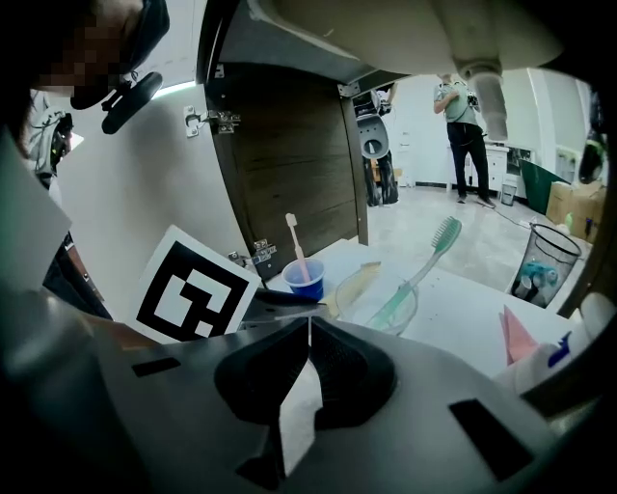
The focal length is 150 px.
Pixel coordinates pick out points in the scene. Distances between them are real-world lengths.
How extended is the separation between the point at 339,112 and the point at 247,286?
0.528 m

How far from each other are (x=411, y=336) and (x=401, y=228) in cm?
98.5

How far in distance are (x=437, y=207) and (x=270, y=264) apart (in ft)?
5.664

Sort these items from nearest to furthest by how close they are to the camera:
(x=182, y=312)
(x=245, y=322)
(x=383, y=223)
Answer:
(x=182, y=312), (x=245, y=322), (x=383, y=223)

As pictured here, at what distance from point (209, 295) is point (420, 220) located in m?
1.375

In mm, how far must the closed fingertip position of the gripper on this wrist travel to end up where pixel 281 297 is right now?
85

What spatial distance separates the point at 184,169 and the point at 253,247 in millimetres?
201

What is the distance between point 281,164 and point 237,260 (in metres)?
0.228

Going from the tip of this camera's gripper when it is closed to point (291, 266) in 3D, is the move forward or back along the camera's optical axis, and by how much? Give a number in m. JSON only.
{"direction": "forward", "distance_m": 0.146}

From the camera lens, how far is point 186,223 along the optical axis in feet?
0.687

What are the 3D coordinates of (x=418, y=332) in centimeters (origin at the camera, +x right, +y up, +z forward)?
(16.0, -12.5, 16.5)

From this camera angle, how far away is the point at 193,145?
178 millimetres

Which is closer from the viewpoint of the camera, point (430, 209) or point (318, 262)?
point (318, 262)

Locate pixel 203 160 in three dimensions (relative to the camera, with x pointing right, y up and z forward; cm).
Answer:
(-18.0, 14.7, 19.6)

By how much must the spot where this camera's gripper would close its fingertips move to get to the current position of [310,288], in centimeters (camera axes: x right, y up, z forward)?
(1.0, -0.9, 10.6)

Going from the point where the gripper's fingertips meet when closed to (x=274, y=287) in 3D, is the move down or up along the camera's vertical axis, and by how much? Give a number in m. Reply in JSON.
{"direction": "down", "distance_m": 0.041}

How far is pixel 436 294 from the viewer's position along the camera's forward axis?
8.15 inches

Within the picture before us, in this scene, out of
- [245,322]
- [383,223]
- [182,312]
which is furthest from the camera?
[383,223]

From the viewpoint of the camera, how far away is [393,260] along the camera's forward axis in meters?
0.318

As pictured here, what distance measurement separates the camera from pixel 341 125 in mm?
367

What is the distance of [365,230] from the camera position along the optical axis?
545mm

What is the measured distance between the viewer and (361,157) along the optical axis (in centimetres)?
44.0

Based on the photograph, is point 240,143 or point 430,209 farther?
point 430,209

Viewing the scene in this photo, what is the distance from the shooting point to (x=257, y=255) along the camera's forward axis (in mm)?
304

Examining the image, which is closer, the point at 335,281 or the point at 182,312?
the point at 182,312

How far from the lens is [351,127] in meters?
0.386

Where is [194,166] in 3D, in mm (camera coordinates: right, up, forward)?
(-194, 135, 191)
